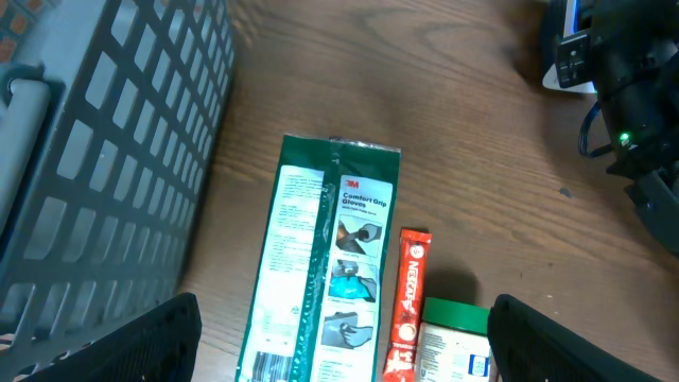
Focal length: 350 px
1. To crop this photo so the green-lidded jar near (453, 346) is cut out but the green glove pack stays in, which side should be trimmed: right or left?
right
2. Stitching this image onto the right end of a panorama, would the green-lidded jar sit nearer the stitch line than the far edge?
no
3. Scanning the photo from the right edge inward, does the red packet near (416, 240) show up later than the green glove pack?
no
